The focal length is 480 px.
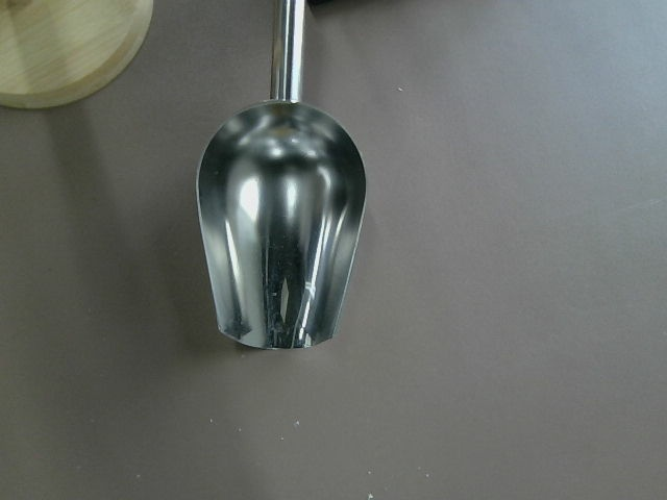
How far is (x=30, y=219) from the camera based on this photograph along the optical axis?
30.4cm

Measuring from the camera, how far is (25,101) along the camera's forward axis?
0.30 metres

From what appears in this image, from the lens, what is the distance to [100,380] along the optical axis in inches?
11.73

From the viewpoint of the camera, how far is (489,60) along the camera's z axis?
1.087ft

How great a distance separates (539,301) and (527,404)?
0.07 meters

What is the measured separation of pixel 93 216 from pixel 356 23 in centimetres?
21.6

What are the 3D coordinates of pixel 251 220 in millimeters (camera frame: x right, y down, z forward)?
(-49, -17, 285)

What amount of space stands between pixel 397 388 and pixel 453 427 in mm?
44

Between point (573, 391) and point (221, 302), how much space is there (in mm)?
233

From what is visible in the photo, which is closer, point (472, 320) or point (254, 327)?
point (254, 327)

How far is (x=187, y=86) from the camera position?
31.8 cm

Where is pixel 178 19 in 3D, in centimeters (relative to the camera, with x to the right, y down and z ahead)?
(-10.5, -15.4, 32.3)

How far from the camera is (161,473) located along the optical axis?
0.29 m

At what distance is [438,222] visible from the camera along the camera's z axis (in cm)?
31.9

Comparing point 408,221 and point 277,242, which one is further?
point 408,221

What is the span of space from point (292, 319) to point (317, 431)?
7.5cm

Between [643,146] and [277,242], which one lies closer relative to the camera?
[277,242]

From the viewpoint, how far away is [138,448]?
296 millimetres

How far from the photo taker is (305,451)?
0.30 m

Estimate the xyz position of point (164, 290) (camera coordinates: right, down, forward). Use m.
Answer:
(-0.108, 0.026, 0.305)

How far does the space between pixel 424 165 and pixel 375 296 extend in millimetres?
94
